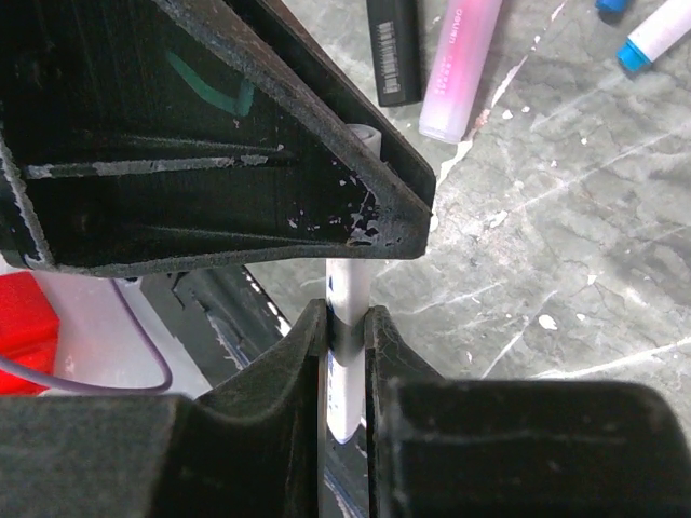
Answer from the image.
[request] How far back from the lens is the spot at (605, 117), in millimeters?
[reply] approx. 181 mm
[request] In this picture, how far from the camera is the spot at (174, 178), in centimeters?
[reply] approx. 10.0 cm
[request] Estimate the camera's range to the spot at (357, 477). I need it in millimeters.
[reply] approx. 311 mm
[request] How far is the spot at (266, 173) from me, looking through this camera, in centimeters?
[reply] approx. 9.9 cm
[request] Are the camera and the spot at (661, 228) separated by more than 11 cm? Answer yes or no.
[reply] yes
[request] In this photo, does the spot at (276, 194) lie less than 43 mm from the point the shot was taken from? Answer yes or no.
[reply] no
